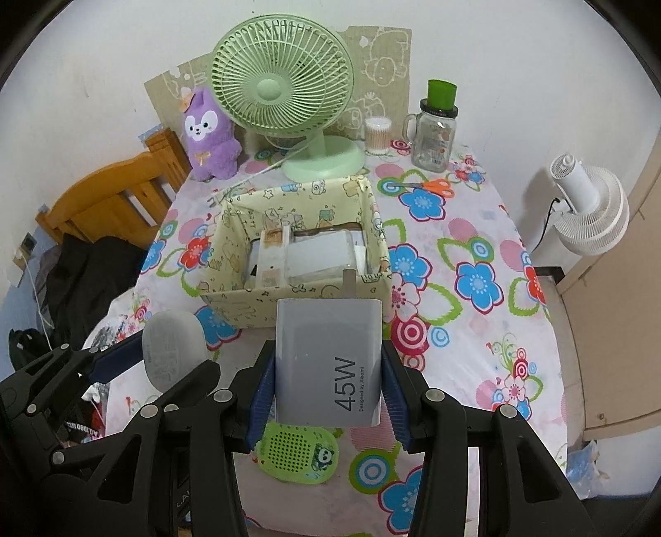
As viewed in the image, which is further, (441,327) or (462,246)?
(462,246)

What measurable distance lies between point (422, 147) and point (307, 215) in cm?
27.6

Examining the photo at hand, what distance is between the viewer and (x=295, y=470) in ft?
0.737

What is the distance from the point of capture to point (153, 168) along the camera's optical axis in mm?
522

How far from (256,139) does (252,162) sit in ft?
0.218

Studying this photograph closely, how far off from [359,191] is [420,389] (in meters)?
0.288

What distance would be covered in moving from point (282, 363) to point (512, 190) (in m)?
0.865

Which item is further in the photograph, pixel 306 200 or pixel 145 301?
pixel 145 301

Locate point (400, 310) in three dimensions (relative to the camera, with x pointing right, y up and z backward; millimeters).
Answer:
(93, -35, -319)

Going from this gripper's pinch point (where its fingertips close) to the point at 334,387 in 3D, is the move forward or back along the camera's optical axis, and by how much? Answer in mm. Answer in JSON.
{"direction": "back", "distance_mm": 30}

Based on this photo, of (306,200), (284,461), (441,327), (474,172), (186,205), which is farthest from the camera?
(186,205)

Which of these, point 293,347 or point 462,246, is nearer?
point 293,347

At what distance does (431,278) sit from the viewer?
1.105 feet

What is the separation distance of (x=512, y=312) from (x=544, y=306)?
74 mm

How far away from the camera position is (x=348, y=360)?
0.333ft

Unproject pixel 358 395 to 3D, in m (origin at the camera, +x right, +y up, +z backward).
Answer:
(0.012, -0.047, -0.098)

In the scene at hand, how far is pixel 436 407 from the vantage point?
0.069 m

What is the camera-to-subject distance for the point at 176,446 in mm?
62

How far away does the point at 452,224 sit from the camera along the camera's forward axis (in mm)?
382

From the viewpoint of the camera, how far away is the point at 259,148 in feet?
1.849

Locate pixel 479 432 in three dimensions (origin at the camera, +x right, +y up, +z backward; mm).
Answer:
(49, -48, -61)

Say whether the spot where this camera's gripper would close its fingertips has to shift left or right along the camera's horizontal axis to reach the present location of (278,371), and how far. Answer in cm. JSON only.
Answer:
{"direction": "left", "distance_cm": 2.3}

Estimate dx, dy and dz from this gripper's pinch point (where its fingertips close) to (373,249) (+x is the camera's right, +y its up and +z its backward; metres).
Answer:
(0.048, 0.073, -0.148)

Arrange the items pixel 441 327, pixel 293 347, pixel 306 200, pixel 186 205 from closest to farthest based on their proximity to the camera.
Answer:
pixel 293 347
pixel 441 327
pixel 306 200
pixel 186 205

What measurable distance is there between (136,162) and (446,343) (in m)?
0.809

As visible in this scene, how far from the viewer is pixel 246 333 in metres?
0.324

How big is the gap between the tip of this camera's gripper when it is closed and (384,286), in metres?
0.127
